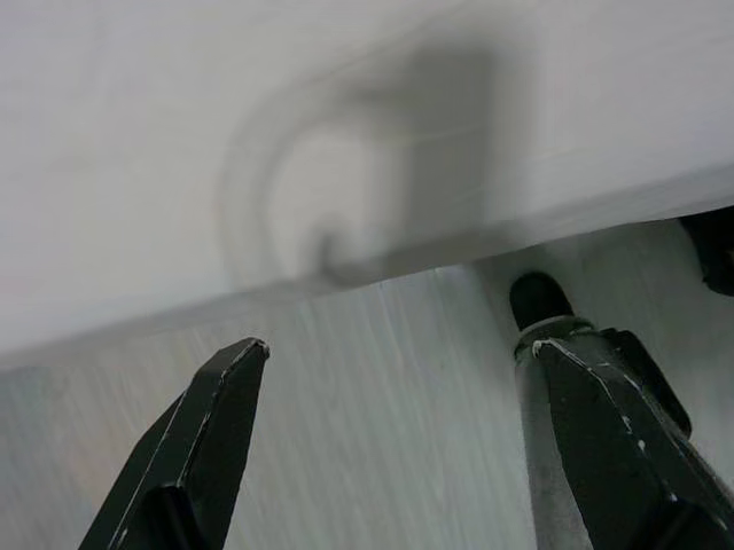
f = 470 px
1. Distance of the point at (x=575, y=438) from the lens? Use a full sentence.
In camera coordinates, the point at (x=575, y=438) has a depth of 9.1 centimeters.
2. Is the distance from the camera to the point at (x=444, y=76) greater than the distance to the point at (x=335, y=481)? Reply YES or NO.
NO
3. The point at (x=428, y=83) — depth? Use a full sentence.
The estimated depth of the point at (x=428, y=83) from the camera is 19.1 centimeters.
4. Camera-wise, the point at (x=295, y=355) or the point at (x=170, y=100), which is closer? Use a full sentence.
Of the point at (x=295, y=355) and the point at (x=170, y=100), the lower depth value goes to the point at (x=170, y=100).
